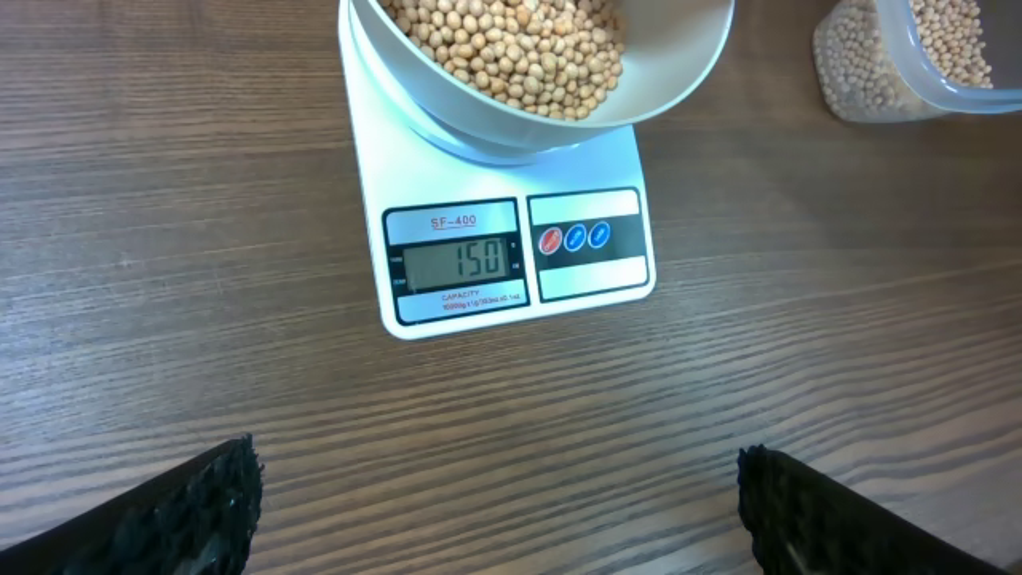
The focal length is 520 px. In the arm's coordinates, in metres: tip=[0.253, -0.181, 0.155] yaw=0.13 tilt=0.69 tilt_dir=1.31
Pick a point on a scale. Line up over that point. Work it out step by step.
Scale: pixel (519, 248)
Going straight down, the gripper lands at: (406, 413)
Error right in the picture ≈ 0.051 m
Error up in the picture ≈ 0.082 m
Picture right, in the arm's axes = (cos(yaw), sin(yaw)) = (cos(0.13), sin(0.13)) = (0.992, 0.130)
Picture up, in the arm's axes = (-sin(yaw), cos(yaw)) = (-0.130, 0.992)
Move = error right × picture right + error up × picture up = 0.051 × (0.992, 0.130) + 0.082 × (-0.130, 0.992) = (0.040, 0.088) m
New position = tip + move = (0.253, -0.181) + (0.040, 0.088) = (0.293, -0.093) m
Distance to move = √(0.040² + 0.088²) = 0.097 m
Lined up before moving (within 0.02 m)? 0.097 ≥ 0.02, so no
